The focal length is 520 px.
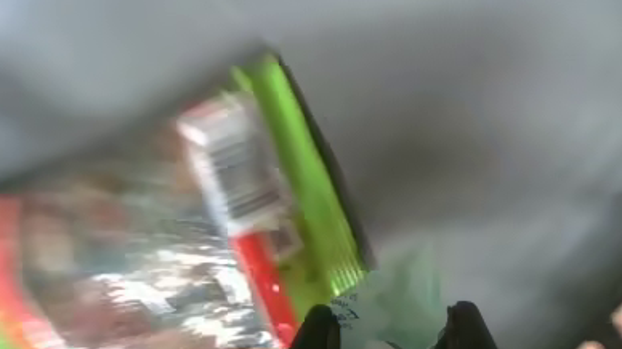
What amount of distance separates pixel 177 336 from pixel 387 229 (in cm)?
7.6

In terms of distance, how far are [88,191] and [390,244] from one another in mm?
102

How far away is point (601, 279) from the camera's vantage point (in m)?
0.16

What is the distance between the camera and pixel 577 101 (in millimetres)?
152

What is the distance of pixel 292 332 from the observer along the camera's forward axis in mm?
167

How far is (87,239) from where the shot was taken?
0.594ft

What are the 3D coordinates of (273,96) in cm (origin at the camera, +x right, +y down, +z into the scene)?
(-1.1, -2.5, 16.9)

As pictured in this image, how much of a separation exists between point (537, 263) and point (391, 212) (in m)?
0.05

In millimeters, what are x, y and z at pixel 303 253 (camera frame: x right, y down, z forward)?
(-2, 25, 168)

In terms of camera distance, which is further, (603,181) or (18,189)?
(18,189)

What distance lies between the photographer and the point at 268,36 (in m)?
0.17

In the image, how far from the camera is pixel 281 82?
169 mm

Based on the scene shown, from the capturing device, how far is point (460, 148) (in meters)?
0.17

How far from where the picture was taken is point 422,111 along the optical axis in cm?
16.5

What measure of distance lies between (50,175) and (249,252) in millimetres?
78

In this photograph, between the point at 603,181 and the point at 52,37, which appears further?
the point at 52,37
